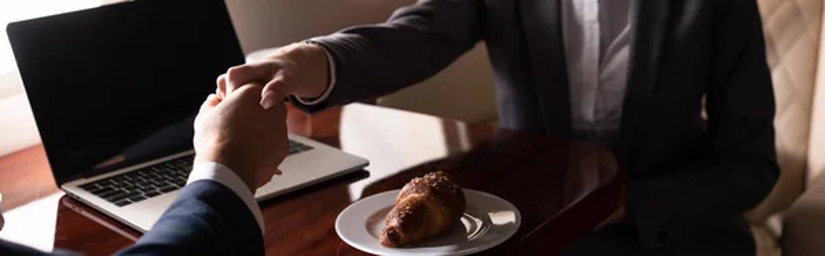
A straight line from the croissant seen at x=424, y=211 to the laptop keyboard seen at x=153, y=180 would be 0.4 m long.
Between the laptop keyboard and the white shirt cuff seen at x=230, y=183, the one that lies farther from the camera is the laptop keyboard.
The croissant appears at a camera distance of 1.3 m.
